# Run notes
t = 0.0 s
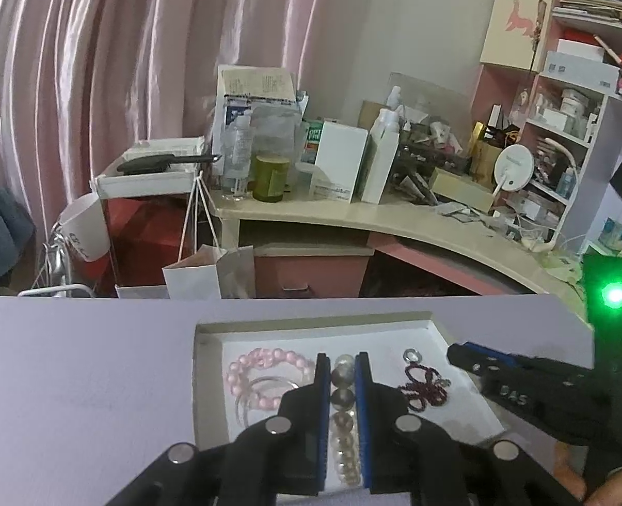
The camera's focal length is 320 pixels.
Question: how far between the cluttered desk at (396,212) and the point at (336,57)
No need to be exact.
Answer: 0.55 m.

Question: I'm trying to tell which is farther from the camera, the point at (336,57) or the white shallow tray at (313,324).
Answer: The point at (336,57).

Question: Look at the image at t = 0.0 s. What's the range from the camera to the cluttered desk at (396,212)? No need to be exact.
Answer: 0.80 m.

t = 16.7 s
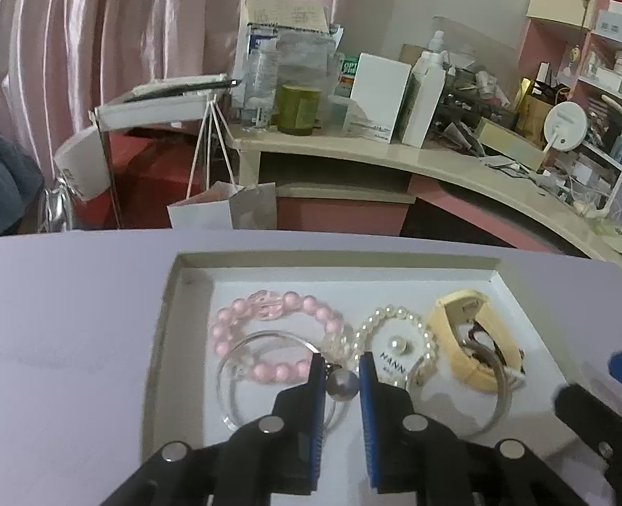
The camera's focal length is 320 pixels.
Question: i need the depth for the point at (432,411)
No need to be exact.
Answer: 0.17 m.

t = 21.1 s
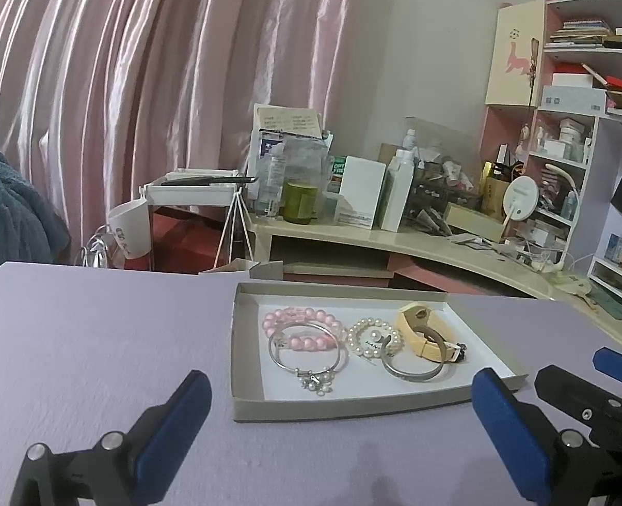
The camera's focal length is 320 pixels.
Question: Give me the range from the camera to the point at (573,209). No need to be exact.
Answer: 0.75 m.

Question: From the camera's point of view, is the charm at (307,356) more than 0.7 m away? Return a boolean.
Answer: False

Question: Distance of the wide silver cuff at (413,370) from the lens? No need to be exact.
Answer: 0.30 m.

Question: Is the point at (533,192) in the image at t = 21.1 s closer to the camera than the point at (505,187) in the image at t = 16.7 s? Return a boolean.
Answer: False

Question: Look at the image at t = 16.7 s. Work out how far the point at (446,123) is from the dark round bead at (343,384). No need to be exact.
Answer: 0.88 m.

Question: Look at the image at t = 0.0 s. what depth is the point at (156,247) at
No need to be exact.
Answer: 0.61 m.

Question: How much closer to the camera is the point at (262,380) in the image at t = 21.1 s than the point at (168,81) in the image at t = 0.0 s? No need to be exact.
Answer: 0.47 m.

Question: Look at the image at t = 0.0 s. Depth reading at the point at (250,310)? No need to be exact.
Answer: 0.38 m.

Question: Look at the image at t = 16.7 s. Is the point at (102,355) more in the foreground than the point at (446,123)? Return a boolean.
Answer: True

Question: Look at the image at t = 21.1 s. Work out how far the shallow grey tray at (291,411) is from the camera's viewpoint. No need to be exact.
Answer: 0.21 m.

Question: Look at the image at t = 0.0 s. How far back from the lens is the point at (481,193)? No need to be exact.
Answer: 0.91 m.

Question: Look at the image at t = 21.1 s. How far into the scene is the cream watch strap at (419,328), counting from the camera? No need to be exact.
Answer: 0.32 m.

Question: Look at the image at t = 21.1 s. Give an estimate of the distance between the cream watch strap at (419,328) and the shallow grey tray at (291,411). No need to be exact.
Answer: 0.17 m.

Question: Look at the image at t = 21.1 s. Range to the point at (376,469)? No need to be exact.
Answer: 0.18 m.

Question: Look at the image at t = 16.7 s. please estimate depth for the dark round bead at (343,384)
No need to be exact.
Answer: 0.12 m.

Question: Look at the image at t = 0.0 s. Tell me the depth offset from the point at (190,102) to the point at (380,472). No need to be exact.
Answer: -0.76 m.

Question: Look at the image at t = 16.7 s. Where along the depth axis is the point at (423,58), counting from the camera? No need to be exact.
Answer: 0.75 m.

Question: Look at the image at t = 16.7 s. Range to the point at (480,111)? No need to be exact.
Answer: 0.81 m.

